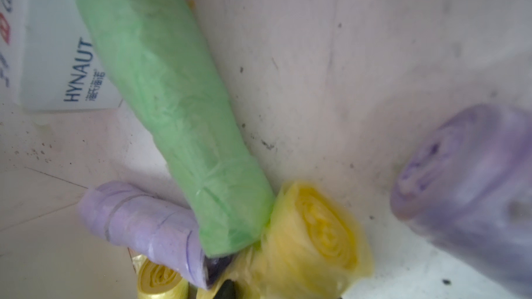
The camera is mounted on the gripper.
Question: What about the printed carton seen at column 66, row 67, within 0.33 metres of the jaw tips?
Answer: yes

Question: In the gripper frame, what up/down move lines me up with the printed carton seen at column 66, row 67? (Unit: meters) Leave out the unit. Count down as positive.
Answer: -0.088

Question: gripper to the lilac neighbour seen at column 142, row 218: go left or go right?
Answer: left

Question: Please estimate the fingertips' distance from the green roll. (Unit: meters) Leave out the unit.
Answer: 0.079

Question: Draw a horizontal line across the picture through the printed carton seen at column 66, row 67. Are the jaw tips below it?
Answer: yes

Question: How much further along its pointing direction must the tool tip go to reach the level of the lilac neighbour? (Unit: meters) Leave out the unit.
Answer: 0.036

